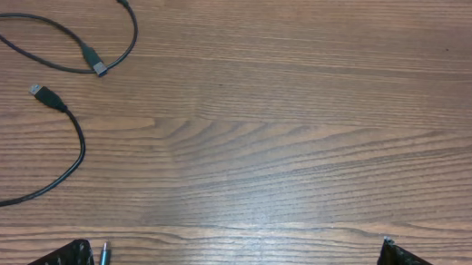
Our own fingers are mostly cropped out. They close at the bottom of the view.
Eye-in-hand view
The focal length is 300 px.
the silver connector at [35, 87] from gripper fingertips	346 millimetres
